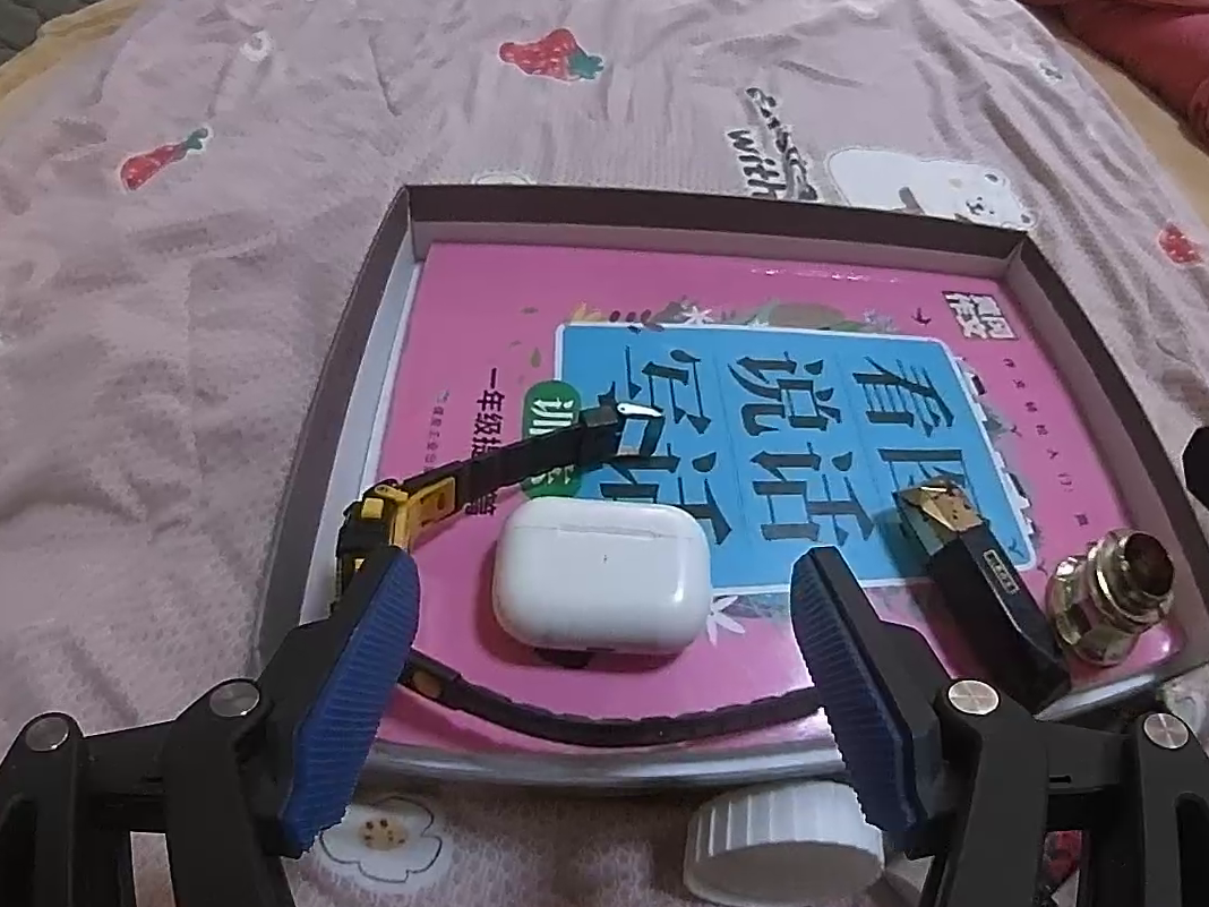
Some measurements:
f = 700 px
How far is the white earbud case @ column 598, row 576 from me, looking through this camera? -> 0.178 m
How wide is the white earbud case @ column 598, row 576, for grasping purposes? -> 0.059 m
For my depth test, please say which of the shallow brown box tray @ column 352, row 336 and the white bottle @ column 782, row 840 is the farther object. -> the shallow brown box tray
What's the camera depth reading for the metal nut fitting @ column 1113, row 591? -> 0.172 m
